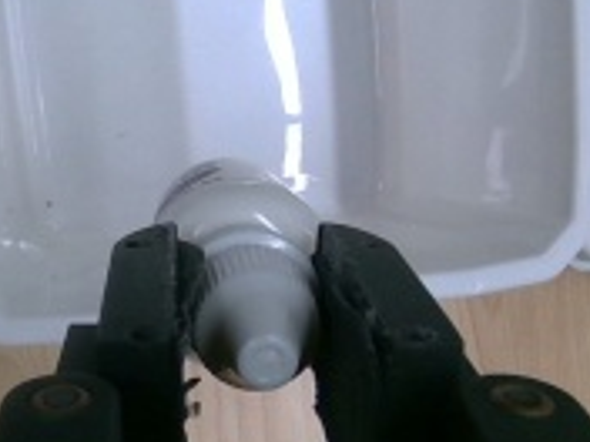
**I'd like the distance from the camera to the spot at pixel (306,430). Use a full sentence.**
The camera sees the spot at pixel (306,430) at a depth of 13.0 in.

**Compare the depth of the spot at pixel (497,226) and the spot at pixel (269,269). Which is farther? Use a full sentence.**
Comparing the spot at pixel (269,269) and the spot at pixel (497,226), the more distant object is the spot at pixel (497,226).

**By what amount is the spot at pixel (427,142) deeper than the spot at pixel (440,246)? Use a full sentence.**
Measured from the camera, the spot at pixel (427,142) sits behind the spot at pixel (440,246) by 2.7 in.

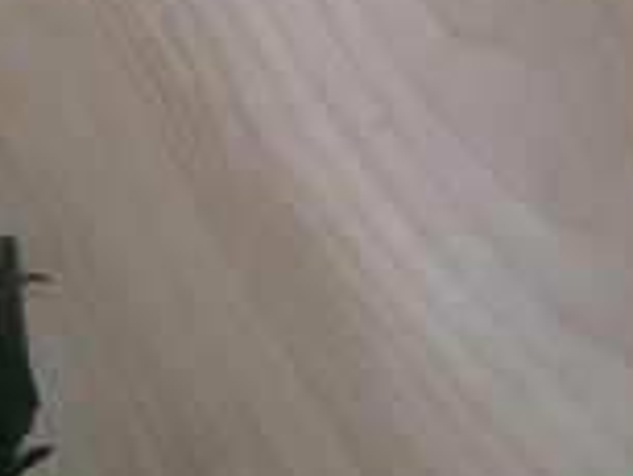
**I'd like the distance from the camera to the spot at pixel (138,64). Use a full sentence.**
The camera sees the spot at pixel (138,64) at a depth of 8.0 in.

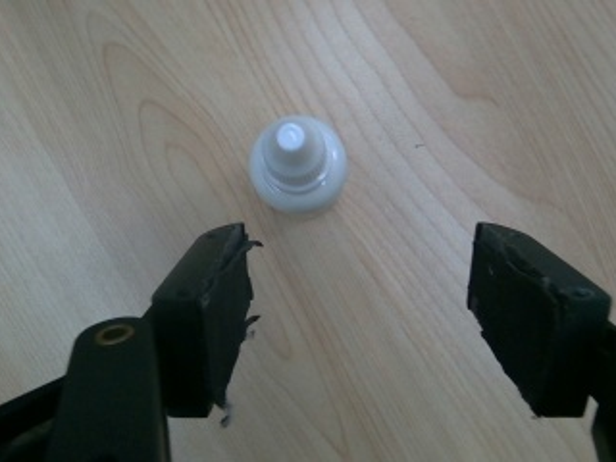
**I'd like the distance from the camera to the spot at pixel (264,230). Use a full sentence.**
The camera sees the spot at pixel (264,230) at a depth of 6.9 in.

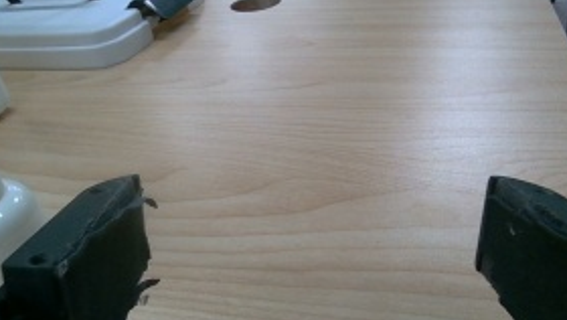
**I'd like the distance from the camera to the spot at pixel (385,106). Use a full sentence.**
The camera sees the spot at pixel (385,106) at a depth of 9.7 in.

